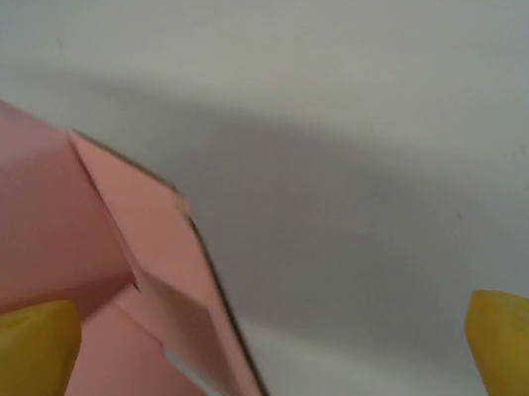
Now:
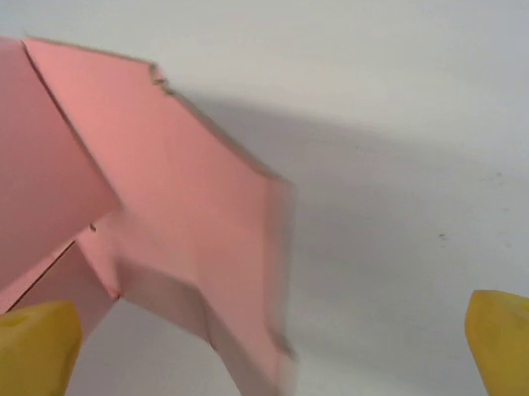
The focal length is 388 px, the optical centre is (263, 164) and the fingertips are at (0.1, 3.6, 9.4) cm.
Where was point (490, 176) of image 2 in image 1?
[513, 152]
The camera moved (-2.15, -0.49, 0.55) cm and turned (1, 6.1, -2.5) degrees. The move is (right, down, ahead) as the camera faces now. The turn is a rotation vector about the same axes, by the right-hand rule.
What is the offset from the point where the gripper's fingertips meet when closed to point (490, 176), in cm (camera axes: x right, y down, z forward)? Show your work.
In image 1: (513, 152)
Lens distortion: small
Without the rotation = (513, 152) rotated by (-1, -6.1, 2.5) degrees = (458, 169)
Parallax in x = 458 − 490 = -32 px
Pixels from centre = 458 − 263 = 195 px
Depth = (focal length × move right − pixels from centre × move ahead) / parallax = (388 × (-2.15) − 195 × 0.55) / (-32) = (-834.2 − 107.25) / (-32) = -941.45 / (-32) = 29.4 cm
Right of the camera ≈ 17.4 cm
Down from the camera ≈ 0.9 cm
Offset = (right, down, depth) − fingertips = (17.4, 0.9, 29.4) − (0.1, 3.6, 9.4) = (17.3, -2.7, 20.0) cm
Between the fingers? no
